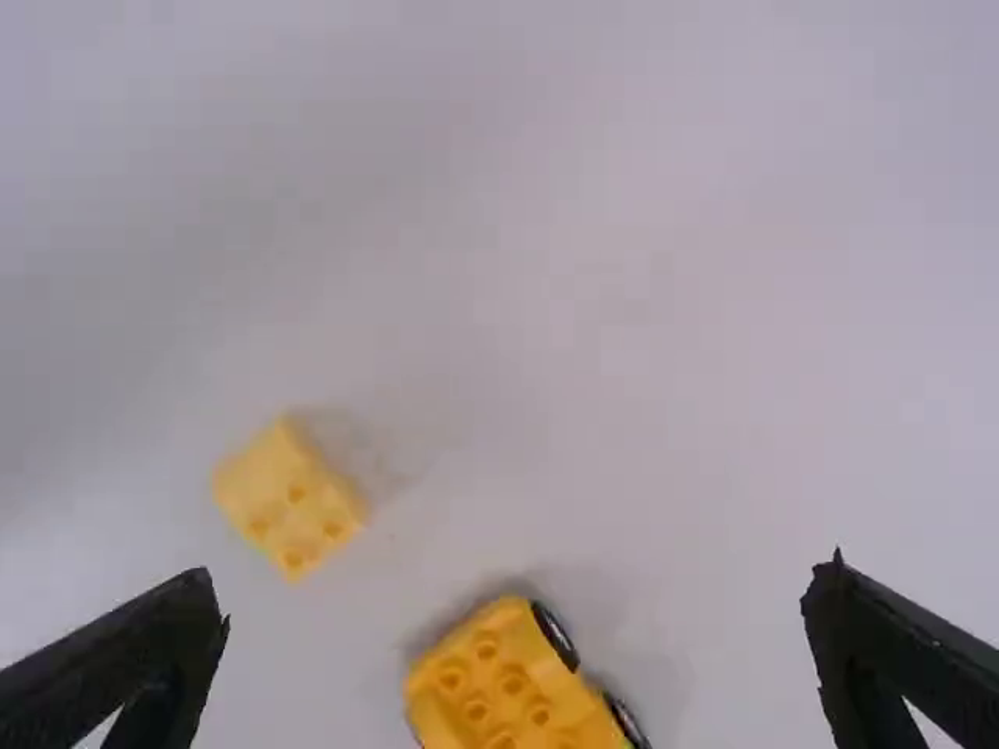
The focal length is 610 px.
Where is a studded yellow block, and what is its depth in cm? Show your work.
Position in the image: (291, 500)
Endpoints: (243, 447), (334, 549)
Size in the image = √((334 − 243)² + (549 − 447)²) = 137 px
Real size ≈ 4.7 cm
Distance = focal length × real size ÷ size in the image = 610 × 4.7 ÷ 137 = 20.9 cm
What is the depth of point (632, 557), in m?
0.238
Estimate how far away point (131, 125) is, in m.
0.204
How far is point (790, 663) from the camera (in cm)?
25.0
